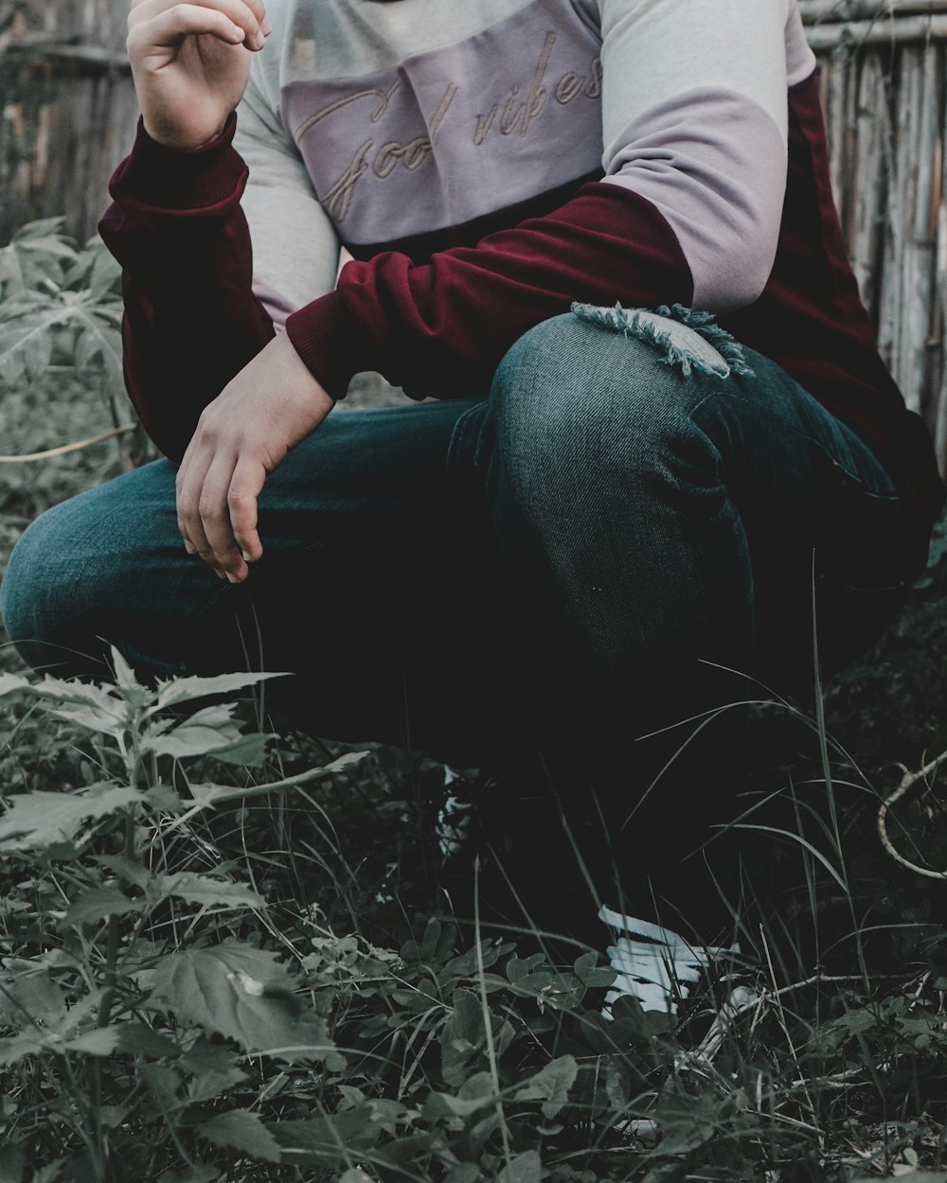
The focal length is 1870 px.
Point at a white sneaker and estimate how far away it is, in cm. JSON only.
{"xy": [653, 963], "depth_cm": 130.4}
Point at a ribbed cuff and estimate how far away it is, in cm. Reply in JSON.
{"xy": [181, 176], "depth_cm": 138.0}
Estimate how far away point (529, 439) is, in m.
1.32
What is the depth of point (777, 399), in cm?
137.8
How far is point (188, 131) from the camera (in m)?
1.34
